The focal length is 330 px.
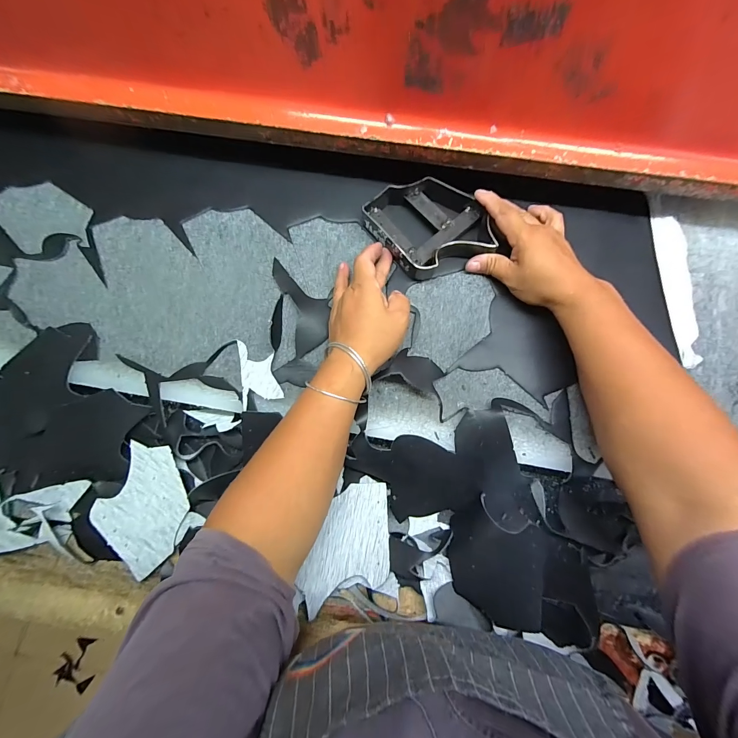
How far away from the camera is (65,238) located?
1.284ft

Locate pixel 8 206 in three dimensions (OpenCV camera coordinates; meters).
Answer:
(-0.438, -0.197, 0.399)

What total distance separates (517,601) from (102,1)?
0.703 meters

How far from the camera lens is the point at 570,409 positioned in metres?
0.367

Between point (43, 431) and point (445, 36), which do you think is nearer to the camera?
point (445, 36)

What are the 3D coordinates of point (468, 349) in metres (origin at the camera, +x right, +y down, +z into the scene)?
(0.115, -0.022, 0.378)

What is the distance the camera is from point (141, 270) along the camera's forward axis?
1.297ft

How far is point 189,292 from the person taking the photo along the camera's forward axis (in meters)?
0.391

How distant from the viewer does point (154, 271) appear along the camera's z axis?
39.4cm

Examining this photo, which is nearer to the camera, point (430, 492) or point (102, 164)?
point (430, 492)

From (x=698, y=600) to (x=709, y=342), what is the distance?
0.309 m

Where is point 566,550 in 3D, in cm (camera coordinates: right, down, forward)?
(22.1, 20.3, 36.7)

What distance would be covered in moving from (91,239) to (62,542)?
0.347m

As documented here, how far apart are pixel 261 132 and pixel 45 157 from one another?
0.294 meters

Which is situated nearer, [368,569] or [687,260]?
[368,569]

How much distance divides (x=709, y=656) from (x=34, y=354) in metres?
0.634

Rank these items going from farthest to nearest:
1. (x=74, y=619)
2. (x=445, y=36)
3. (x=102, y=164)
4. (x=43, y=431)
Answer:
(x=102, y=164) → (x=43, y=431) → (x=74, y=619) → (x=445, y=36)

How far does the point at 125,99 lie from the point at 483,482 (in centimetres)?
56.7

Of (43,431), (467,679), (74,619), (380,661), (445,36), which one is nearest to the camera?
(467,679)

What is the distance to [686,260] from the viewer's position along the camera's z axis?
1.267 feet

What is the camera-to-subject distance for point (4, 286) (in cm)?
38.8

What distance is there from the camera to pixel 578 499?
0.384m

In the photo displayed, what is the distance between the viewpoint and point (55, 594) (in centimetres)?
31.9
